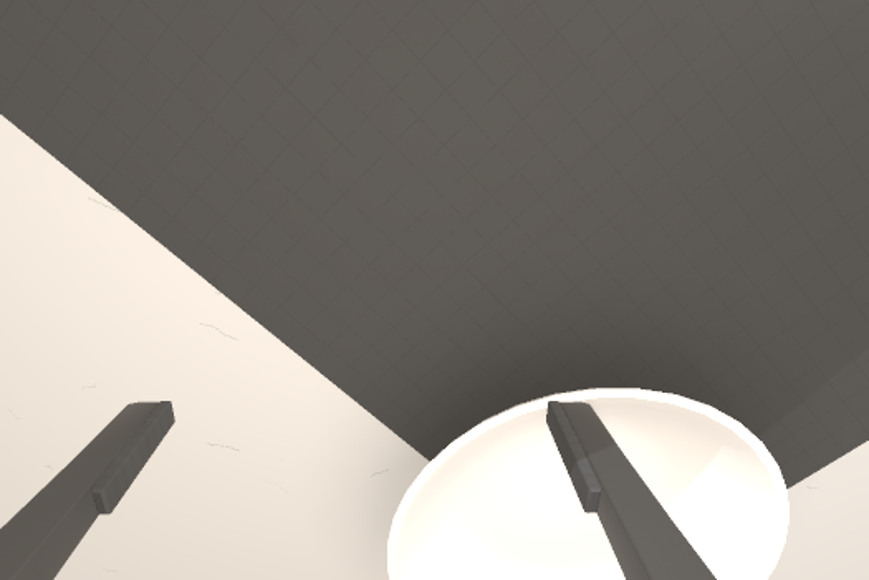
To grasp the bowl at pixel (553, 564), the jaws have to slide right.
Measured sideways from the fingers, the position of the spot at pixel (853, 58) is 5 in right.
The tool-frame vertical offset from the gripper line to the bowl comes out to 4 in down.
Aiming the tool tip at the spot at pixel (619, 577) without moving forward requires 4 in right and 4 in down.
